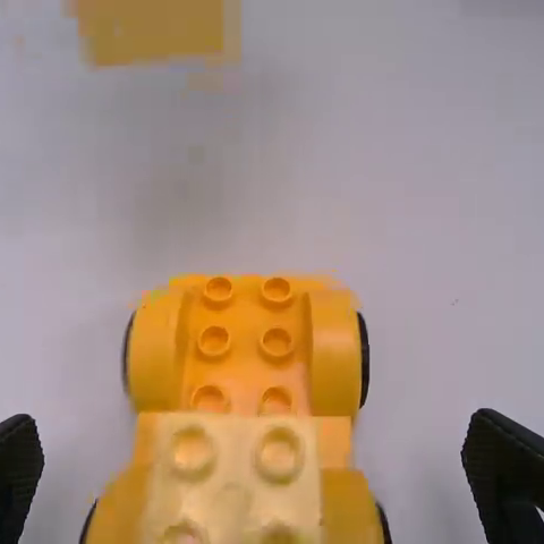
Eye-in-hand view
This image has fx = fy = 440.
### Which way and how far, horizontally and vertically, to line the fingers up with the yellow assembly @ (247, 367)?
0.1cm left, then 0.3cm up

### how far ahead of the gripper tips is the yellow assembly @ (247, 367) along its axis
approximately 2.0cm

